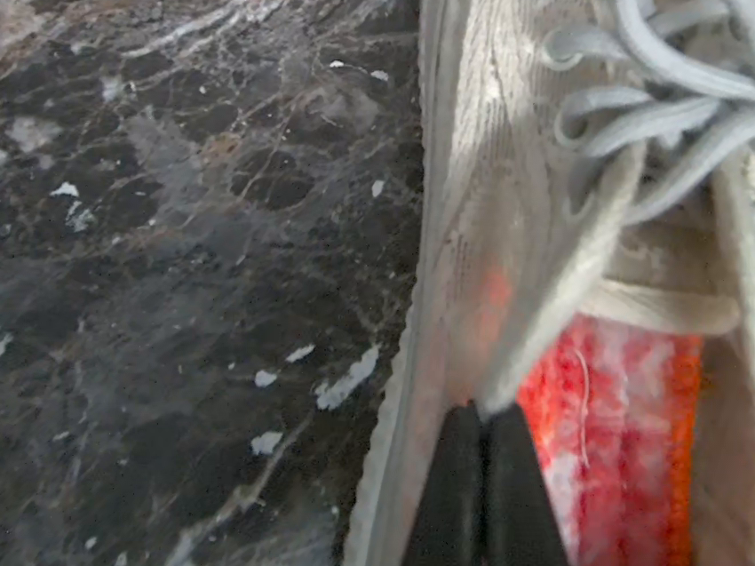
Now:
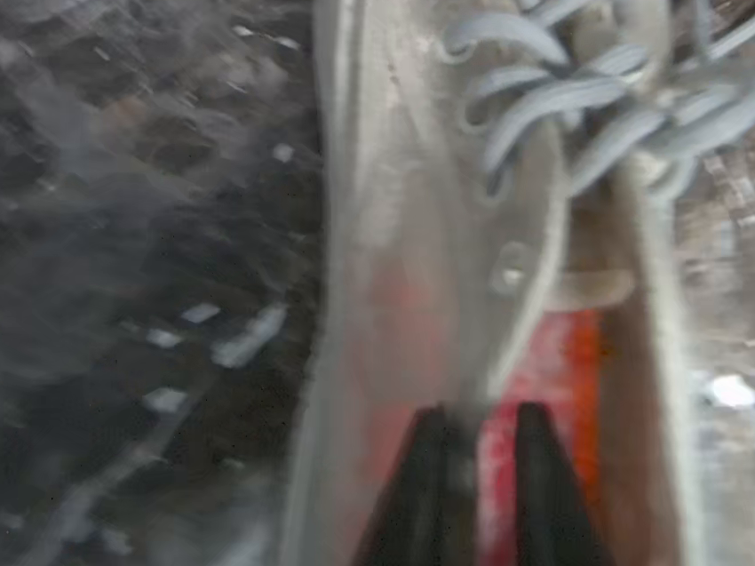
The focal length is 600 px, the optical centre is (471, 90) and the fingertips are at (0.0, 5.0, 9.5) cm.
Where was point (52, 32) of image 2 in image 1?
[153, 66]
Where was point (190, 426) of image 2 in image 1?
[288, 470]
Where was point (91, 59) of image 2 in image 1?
[190, 93]
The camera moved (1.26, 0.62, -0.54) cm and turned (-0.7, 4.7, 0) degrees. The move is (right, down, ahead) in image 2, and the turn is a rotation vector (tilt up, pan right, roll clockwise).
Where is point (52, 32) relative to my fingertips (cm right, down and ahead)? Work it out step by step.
In image 1: (153, 66)
Lens distortion: small
Without the rotation = (153, 66) rotated by (0.7, -4.7, 0) degrees = (87, 57)
Parallax in x = 87 - 52 = 35 px
Pixels from centre = 87 - 471 = -384 px
Depth = (focal length × move right - pixels from centre × move ahead) / parallax = (600 × 1.26 - (-384) × (-0.54)) / 35 = (756 - 207.36) / 35 = 548.64 / 35 = 15.7 cm
Right of the camera = (x - centre x) × depth / focal length = (52 - 471) × 15.7 / 600 = -11.0 cm
Down from the camera = (y - centre y) × depth / focal length = (32 - 90) × 15.7 / 600 = -1.5 cm
Offset = (right, down, depth) - fingertips = (-11.0, -1.5, 15.7) - (0.0, 5.0, 9.5) = (-11.0, -6.5, 6.2) cm
Would closing now pinch that exact spot? no
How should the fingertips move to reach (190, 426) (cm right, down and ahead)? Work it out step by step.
In image 1: (288, 470)
Lens distortion: small, but non-square pixels can throw off triangulation
Depth by eye ≈ 14.3 cm
Right of the camera ≈ -6.7 cm
Down from the camera ≈ 7.5 cm
Offset = (right, down, depth) - fingertips = (-6.7, 7.5, 14.3) - (0.0, 5.0, 9.5) = (-6.7, 2.5, 4.8) cm
Would closing now pinch that exact spot? no
